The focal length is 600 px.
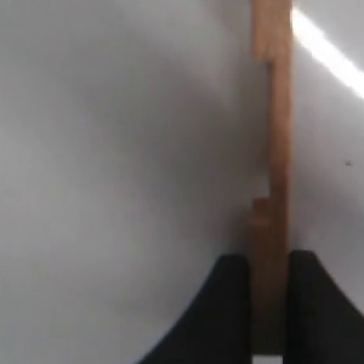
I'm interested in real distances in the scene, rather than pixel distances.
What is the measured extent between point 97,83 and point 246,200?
3.7 cm

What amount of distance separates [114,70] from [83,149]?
17 millimetres

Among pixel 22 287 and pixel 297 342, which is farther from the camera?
pixel 22 287

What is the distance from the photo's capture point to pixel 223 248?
0.12 metres

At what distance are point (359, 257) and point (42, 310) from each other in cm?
6.7

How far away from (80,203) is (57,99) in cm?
2.1

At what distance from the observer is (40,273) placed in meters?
0.13

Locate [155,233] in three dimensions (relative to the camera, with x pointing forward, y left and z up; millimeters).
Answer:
(124, 5, -11)

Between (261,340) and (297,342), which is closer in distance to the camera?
(297,342)

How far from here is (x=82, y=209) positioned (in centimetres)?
12.3

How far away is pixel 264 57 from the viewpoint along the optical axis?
9.3 cm

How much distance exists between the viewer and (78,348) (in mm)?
133

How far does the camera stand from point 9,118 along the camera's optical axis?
0.12 meters

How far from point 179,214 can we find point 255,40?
0.141 feet

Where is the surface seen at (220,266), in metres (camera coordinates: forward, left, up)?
(0.112, -0.007, -0.016)

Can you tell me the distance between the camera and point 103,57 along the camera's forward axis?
0.371ft

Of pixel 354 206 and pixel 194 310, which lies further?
pixel 354 206

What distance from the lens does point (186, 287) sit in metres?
0.13

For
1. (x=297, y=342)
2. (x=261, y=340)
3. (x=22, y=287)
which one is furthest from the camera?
(x=22, y=287)

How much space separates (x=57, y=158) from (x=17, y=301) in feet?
0.11

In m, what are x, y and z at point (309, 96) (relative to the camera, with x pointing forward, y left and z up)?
(0.114, -0.025, 0.017)

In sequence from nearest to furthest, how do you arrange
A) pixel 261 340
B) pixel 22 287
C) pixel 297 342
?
pixel 297 342 → pixel 261 340 → pixel 22 287

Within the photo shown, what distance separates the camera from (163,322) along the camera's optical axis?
0.13 metres
